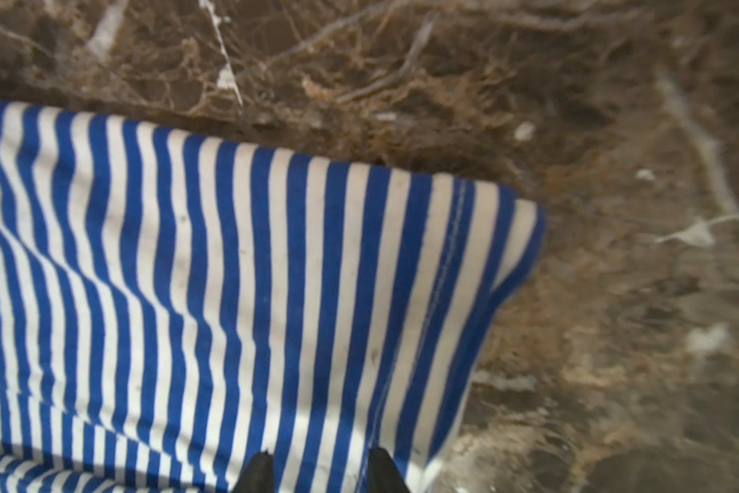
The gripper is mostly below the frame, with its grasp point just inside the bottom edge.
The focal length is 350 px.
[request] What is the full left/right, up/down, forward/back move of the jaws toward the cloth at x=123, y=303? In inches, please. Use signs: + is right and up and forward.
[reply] (-2.5, +1.2, +1.2)
